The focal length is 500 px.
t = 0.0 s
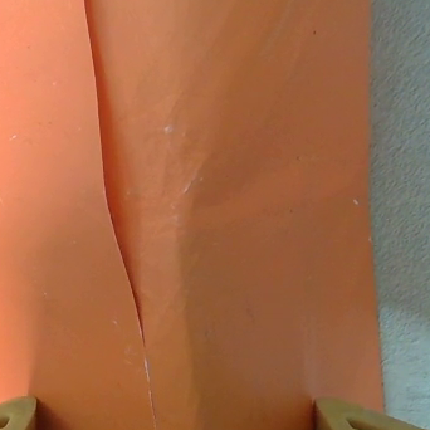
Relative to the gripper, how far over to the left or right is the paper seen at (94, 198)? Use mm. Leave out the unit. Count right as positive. -14
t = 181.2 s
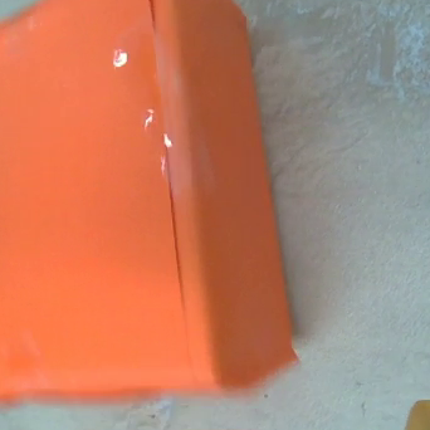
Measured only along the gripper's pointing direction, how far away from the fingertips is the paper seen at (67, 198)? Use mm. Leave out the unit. 89
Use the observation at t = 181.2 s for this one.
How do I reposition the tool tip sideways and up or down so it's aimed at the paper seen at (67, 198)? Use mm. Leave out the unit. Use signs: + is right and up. (-39, 11)
